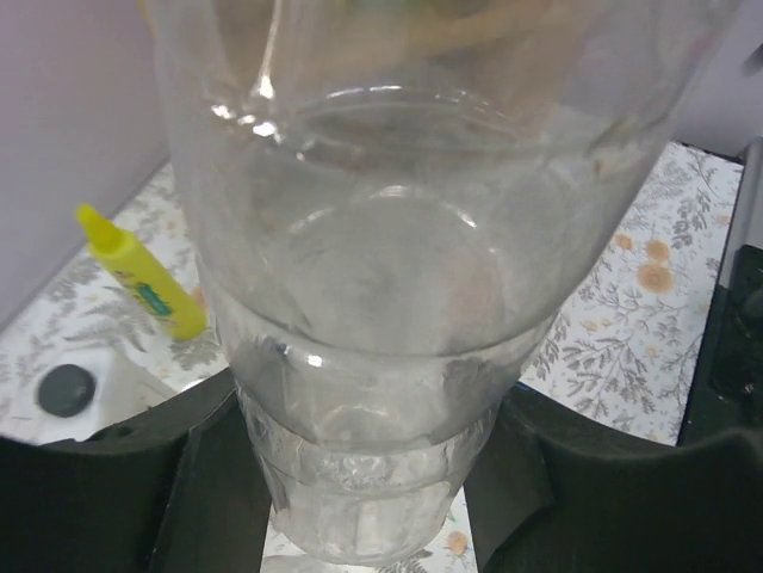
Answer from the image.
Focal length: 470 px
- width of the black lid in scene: 3.6cm
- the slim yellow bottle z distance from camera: 38.8cm
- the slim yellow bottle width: 4.0cm
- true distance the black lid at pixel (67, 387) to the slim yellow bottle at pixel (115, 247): 12.3cm
